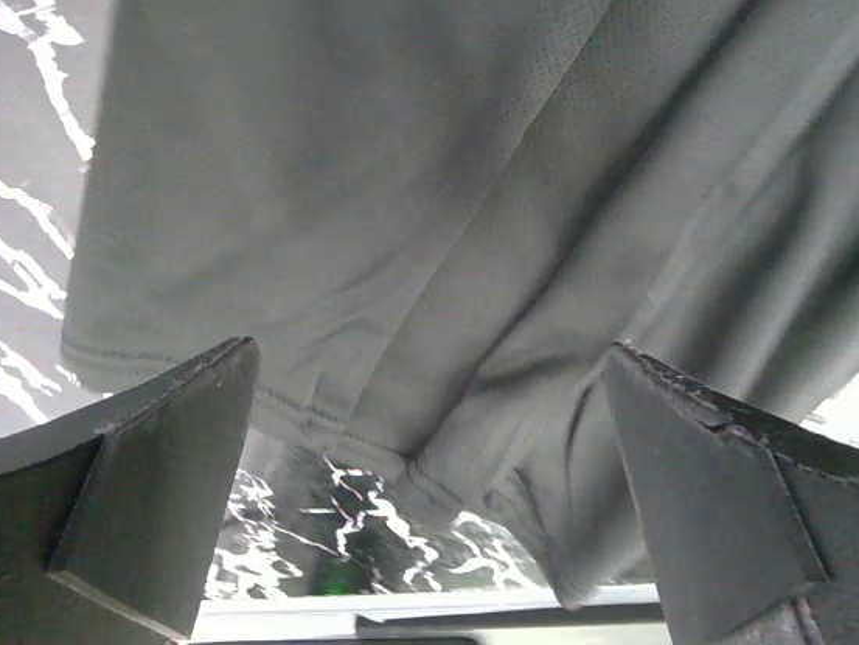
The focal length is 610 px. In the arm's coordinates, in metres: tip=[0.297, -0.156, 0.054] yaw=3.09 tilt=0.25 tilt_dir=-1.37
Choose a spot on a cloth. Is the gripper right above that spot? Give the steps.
Cloth: at (441, 148)
Where the gripper would land: (441, 262)
Offset right in the picture ~ 0.000 m
Offset up in the picture ~ 0.038 m
Picture right, in the arm's axes = (cos(yaw), sin(yaw)) = (cos(3.09), sin(3.09)) = (-0.999, 0.052)
Picture up, in the arm's axes = (-sin(yaw), cos(yaw)) = (-0.052, -0.999)
Move = offset right * picture right + offset up * picture up = 0.000 * (-0.999, 0.052) + 0.038 * (-0.052, -0.999) = (-0.002, -0.038) m
Target = tip + move = (0.297, -0.156) + (-0.002, -0.038) = (0.295, -0.194) m
Length of the move = sqrt((-0.002)**2 + (-0.038)**2) = 0.038 m
Lined up (within 0.02 m)? 0.038 >= 0.02, so no
